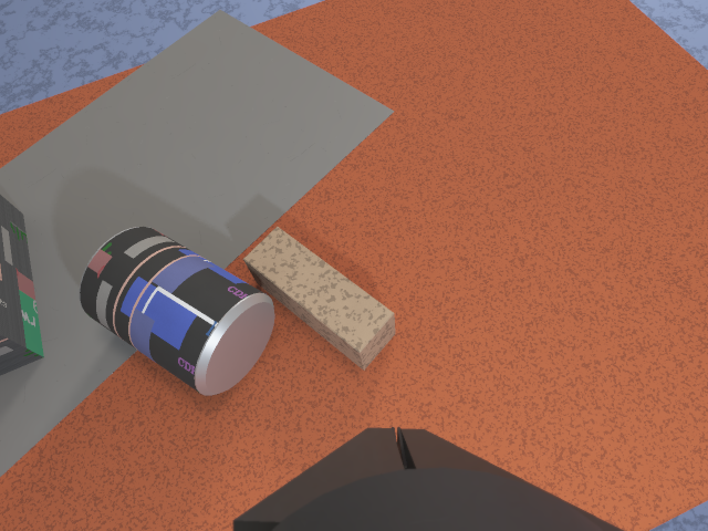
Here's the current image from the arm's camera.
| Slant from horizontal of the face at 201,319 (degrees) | 5 |
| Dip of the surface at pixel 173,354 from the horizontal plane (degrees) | 50 |
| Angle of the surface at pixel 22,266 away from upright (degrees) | 0 |
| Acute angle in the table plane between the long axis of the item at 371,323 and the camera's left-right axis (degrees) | 41 |
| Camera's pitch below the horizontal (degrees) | 62 |
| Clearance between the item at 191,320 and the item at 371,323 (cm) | 0.9 |
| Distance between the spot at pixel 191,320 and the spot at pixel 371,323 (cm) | 10.9 |
